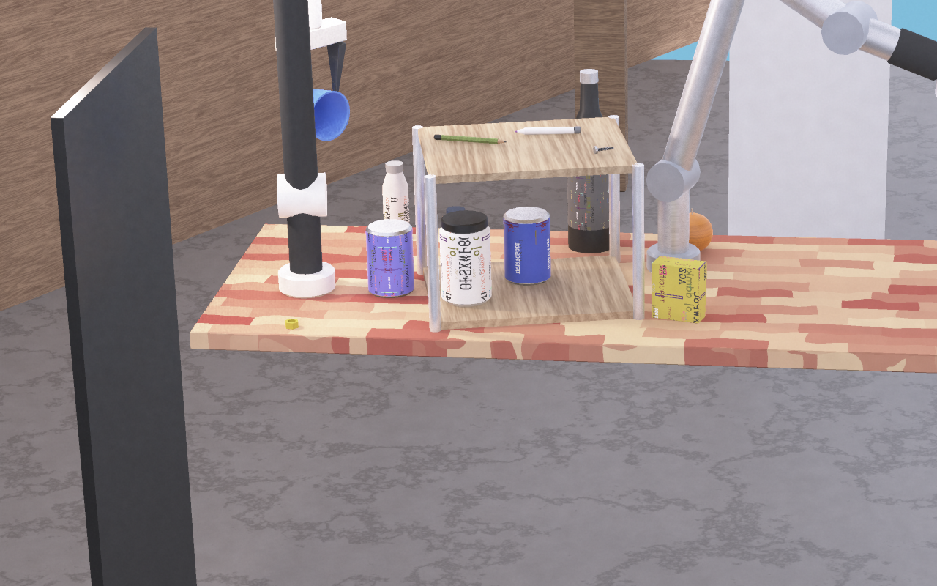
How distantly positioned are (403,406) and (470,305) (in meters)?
1.95

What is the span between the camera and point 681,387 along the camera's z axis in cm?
598.4

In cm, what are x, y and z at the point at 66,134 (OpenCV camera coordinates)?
(-60.8, -24.0, 388.3)

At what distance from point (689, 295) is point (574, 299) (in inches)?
7.60

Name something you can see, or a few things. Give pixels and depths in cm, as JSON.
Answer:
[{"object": "pencil", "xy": [468, 139], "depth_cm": 401.3}, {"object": "marker", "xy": [549, 130], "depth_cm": 403.8}]

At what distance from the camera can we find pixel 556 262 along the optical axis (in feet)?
13.72

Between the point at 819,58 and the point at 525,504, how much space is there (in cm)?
137.5

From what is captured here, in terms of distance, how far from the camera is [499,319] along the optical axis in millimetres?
3951

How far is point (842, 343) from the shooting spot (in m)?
3.85

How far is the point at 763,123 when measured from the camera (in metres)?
6.12

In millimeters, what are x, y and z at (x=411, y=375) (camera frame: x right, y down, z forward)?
(-136, 195, 6097)

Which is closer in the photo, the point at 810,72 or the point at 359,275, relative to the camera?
the point at 359,275

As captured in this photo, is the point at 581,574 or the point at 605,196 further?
the point at 581,574

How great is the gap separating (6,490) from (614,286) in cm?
197.3

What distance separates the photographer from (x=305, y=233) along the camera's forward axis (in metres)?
4.07

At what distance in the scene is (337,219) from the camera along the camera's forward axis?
718.3 centimetres

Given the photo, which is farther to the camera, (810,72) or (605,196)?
(810,72)

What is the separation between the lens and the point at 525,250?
405.9 centimetres
